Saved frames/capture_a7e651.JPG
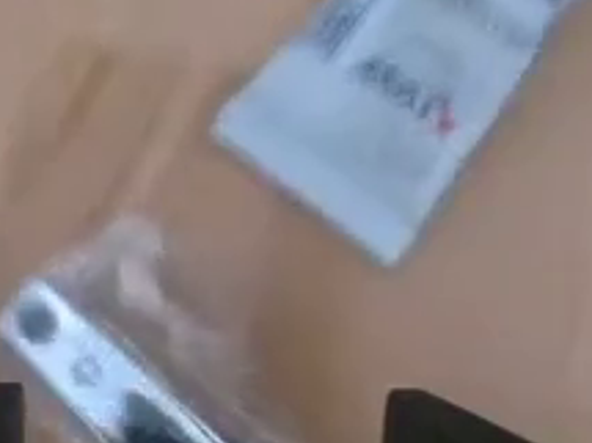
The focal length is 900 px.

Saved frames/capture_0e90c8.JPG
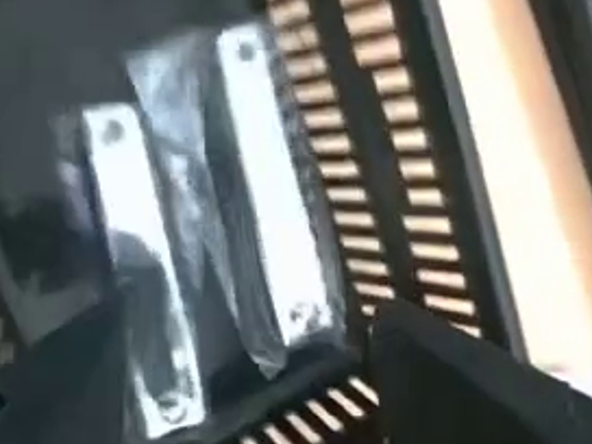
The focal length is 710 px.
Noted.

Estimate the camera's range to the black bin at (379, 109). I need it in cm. Roughly 16.6 cm.
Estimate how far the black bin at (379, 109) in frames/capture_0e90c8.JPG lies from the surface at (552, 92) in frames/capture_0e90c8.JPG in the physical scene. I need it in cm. Roughly 9.6 cm.
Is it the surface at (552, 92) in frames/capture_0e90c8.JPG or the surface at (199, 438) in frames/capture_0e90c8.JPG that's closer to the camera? The surface at (199, 438) in frames/capture_0e90c8.JPG.
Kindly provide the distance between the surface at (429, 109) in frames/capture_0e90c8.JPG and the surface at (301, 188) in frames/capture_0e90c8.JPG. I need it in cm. Roughly 4.3 cm.
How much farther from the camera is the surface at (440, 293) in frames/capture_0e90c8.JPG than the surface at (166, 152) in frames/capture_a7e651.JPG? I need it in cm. 2.6 cm.
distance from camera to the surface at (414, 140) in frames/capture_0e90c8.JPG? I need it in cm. Roughly 16.2 cm.
